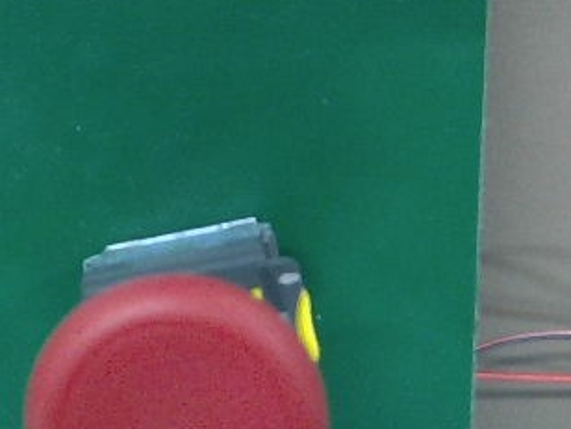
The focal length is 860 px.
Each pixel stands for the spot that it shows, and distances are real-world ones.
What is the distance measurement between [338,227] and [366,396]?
3.6 cm

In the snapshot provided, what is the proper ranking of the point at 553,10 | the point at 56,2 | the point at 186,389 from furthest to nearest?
the point at 553,10 → the point at 56,2 → the point at 186,389

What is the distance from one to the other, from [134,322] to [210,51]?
0.06 meters

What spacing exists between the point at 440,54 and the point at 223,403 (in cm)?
8.0

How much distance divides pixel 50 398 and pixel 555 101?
0.561 feet

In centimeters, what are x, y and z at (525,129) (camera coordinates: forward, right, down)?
(25.2, 6.6, -2.4)

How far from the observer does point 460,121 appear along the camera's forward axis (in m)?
0.17

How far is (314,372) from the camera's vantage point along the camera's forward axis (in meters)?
0.14

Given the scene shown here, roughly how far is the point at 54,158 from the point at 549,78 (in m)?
0.15

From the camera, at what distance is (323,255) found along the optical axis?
17.7cm

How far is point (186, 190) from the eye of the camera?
6.80 inches

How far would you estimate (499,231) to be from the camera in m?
0.26

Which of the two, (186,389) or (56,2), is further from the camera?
(56,2)

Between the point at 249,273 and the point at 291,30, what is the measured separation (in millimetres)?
48

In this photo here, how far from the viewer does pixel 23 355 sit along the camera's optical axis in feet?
0.57

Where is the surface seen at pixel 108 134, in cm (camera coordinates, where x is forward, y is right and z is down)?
(17.0, -3.5, -1.6)

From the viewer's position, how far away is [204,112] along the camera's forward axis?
0.17 m

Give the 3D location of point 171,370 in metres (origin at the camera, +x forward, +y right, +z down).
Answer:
(0.137, -0.018, 0.025)

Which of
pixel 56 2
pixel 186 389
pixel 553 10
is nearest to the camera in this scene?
pixel 186 389

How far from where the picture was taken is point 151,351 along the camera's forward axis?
0.14 meters

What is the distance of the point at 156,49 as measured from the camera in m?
0.17

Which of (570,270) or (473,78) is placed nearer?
(473,78)
